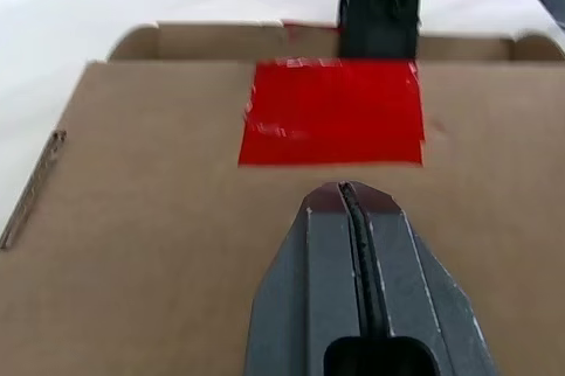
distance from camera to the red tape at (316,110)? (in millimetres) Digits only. 125
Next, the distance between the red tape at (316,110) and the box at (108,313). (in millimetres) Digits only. 70
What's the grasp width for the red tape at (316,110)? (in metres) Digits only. 0.047
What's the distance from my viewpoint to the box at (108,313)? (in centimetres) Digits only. 9.5
